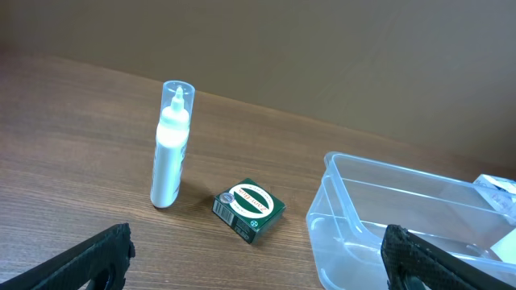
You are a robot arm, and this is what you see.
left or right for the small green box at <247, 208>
left
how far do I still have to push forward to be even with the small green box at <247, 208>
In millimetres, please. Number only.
166
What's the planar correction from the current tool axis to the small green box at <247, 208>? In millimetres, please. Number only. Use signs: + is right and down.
[-12, 123]
